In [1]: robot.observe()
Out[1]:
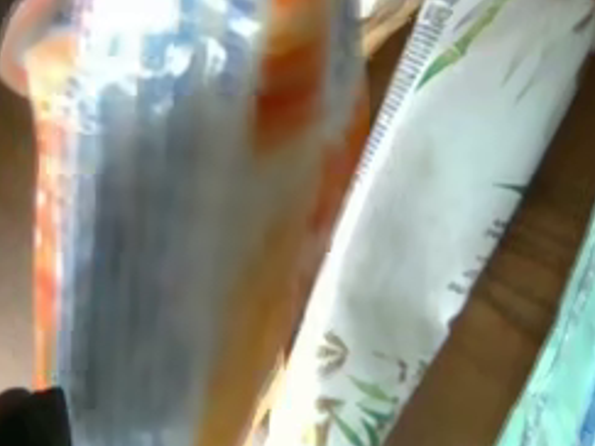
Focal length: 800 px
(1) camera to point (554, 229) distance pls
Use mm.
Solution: 233 mm
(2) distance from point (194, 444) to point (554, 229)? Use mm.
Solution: 157 mm
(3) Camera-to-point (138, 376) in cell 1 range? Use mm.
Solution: 101 mm
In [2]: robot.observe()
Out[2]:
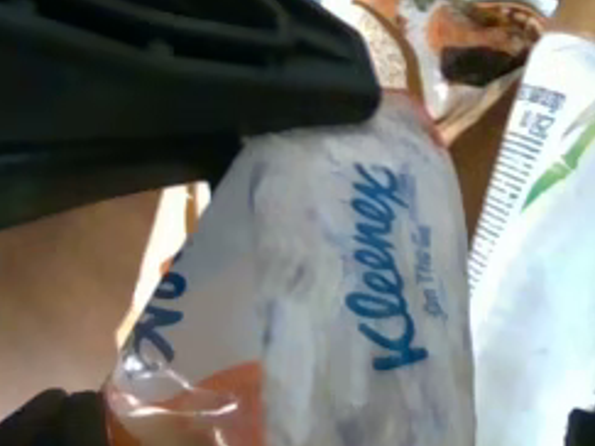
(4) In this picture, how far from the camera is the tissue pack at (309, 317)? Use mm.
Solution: 90 mm
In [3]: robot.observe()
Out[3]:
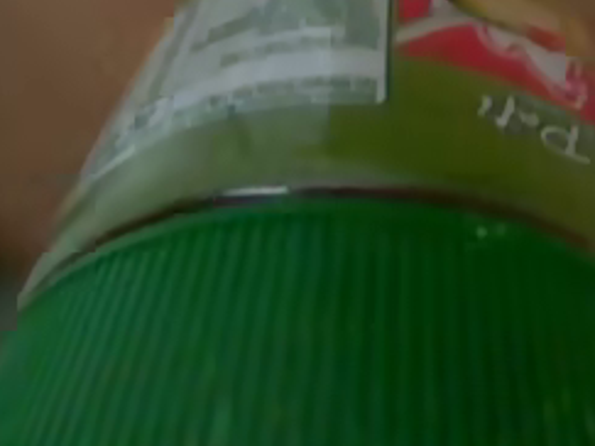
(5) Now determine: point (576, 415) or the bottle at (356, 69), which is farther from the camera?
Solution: the bottle at (356, 69)
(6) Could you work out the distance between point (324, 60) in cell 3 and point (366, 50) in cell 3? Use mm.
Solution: 4 mm
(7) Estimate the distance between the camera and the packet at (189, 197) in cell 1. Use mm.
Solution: 88 mm
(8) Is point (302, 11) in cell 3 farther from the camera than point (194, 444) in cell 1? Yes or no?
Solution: no
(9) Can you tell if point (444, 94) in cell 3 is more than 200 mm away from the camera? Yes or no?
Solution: no
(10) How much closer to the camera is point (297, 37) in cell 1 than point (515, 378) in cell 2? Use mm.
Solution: 114 mm
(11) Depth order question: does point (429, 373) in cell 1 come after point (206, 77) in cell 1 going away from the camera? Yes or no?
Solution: yes
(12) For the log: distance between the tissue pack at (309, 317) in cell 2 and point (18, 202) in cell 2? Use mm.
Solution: 33 mm
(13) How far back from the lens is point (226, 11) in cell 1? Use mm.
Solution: 79 mm
